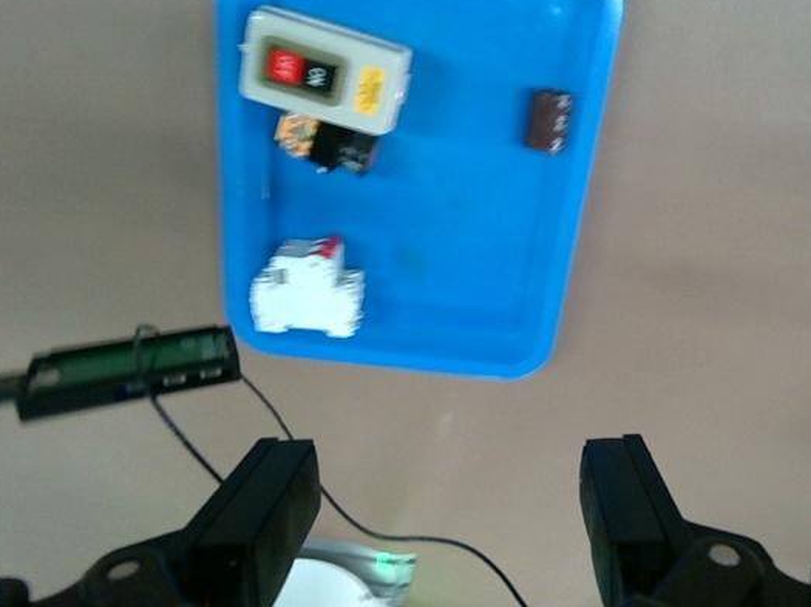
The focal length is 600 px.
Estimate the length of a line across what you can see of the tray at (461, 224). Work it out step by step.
Real span ≈ 25.8 cm
Opposite edges: (219, 117), (588, 177)
Span in pixels = sqrt((588 - 219)^2 + (177 - 117)^2) = 374 px
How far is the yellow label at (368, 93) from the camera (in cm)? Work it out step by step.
Real span ≈ 2.9 cm
Opposite edges: (365, 112), (374, 67)
Span in pixels = sqrt((374 - 365)^2 + (112 - 67)^2) = 46 px
Distance from the camera = focal length * real span / span in pixels = 600 * 2.9 / 46 = 37.8 cm
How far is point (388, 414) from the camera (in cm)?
54.3
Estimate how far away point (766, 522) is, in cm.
60.1
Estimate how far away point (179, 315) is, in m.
0.499
